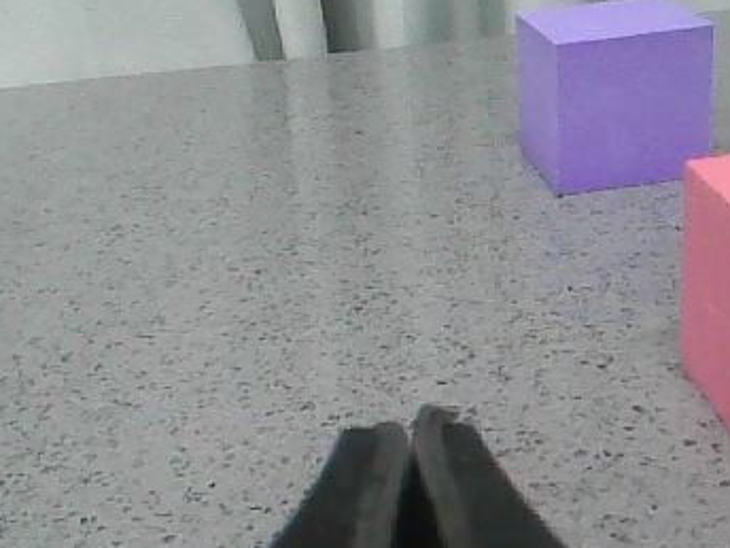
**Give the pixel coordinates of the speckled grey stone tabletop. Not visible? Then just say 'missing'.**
(109,323)

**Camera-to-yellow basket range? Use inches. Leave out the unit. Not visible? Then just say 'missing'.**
missing

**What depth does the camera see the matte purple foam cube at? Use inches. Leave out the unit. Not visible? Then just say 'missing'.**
15.1

